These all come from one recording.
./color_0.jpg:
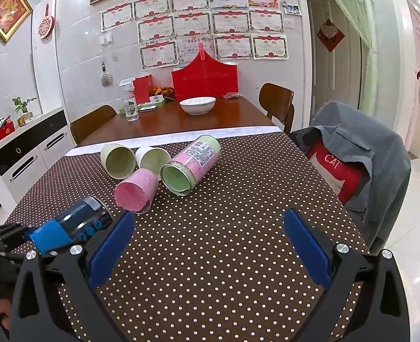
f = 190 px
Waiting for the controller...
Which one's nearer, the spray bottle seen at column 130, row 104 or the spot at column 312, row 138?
That would be the spot at column 312, row 138.

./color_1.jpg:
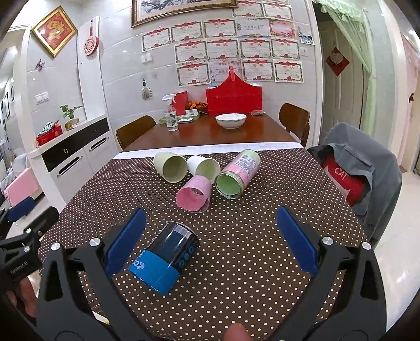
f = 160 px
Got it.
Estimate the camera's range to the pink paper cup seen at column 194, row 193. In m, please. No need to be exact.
Around 0.34m.

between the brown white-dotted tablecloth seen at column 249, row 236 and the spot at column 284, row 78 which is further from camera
It would be the spot at column 284, row 78.

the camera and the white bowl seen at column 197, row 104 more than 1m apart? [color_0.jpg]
no

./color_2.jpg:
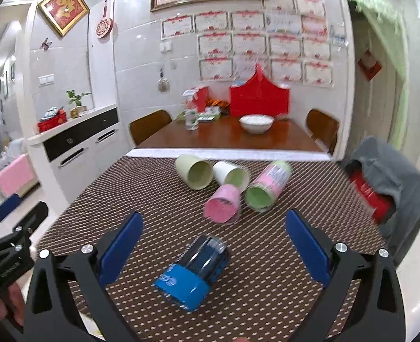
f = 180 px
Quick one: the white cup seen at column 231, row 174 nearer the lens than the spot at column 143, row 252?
no

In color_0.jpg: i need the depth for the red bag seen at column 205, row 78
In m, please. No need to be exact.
1.06m or so.

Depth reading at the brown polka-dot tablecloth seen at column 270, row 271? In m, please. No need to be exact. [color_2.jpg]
Estimated at 0.25m.

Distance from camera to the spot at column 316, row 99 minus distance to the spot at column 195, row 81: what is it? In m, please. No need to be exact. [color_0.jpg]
That's about 0.97m.

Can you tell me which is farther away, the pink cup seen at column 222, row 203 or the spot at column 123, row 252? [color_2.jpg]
The pink cup seen at column 222, row 203 sits farther back.

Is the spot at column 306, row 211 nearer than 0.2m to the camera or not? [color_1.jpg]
no

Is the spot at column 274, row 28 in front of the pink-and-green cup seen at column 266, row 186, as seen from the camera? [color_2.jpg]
no

